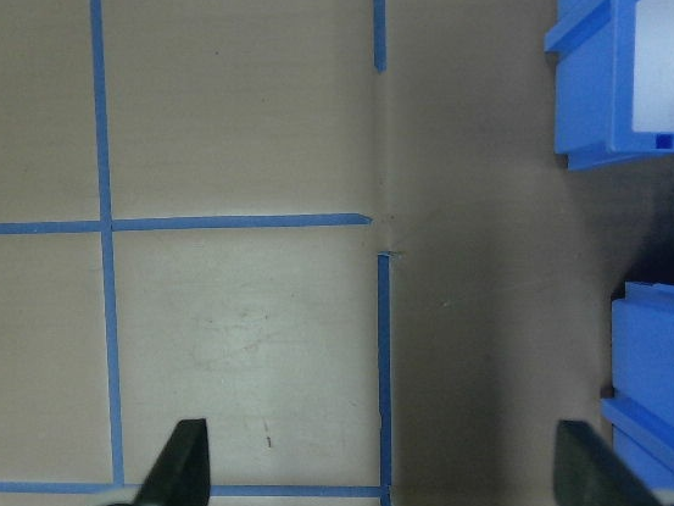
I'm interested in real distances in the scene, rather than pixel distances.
Estimate the distance that separates pixel 183,179 and pixel 31,20.
The straight-line distance between pixel 183,179 and pixel 31,20 is 19 centimeters.
Estimate the distance that separates pixel 188,82 and pixel 301,443.
The straight-line distance between pixel 188,82 and pixel 301,443 is 33 centimeters.
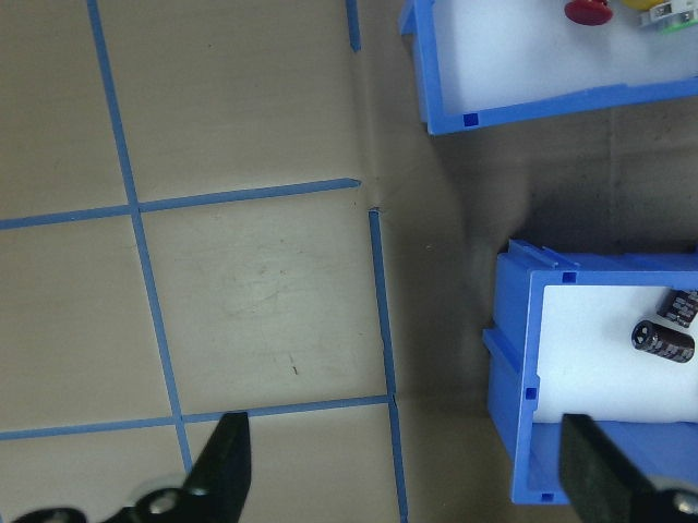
Estimate the distance that separates pixel 491,303 and pixel 188,259.
The straight-line distance between pixel 491,303 and pixel 188,259 is 32 centimeters.
Estimate the distance that separates pixel 4,423 and pixel 443,154.
The straight-line distance between pixel 4,423 and pixel 443,154 is 57 centimeters.
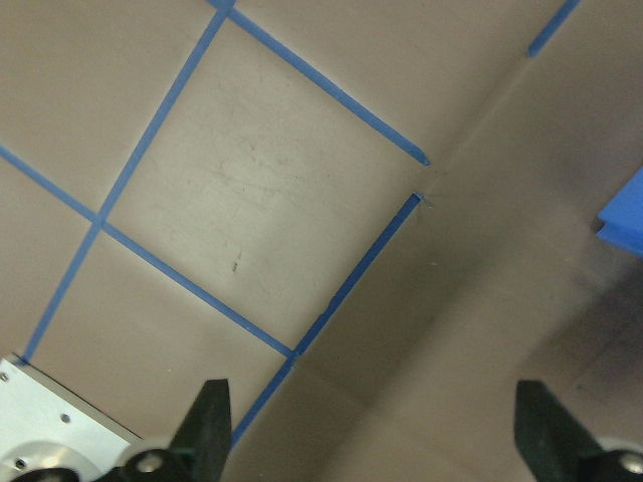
Estimate the distance that separates pixel 386,400 and pixel 109,220.
The straight-line distance between pixel 386,400 and pixel 109,220 is 34 centimeters.
Estimate the distance that separates pixel 333,328 and pixel 516,254.
The straight-line distance between pixel 333,328 and pixel 516,254 is 19 centimeters.
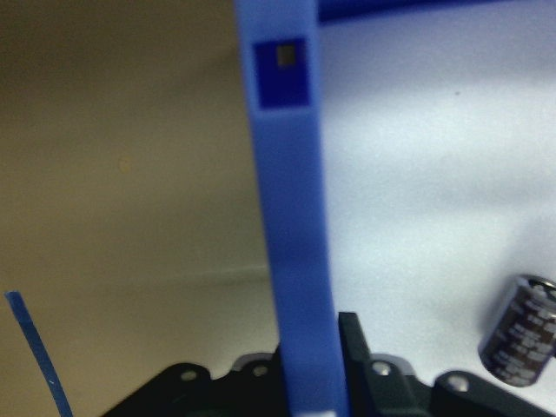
Estimate the distance that separates pixel 426,222 and pixel 416,307.
The straight-line distance between pixel 426,222 and pixel 416,307 is 5 centimeters.
Estimate the distance that separates pixel 79,115 and pixel 534,347.
The straight-line distance between pixel 79,115 and pixel 534,347 is 25 centimeters.
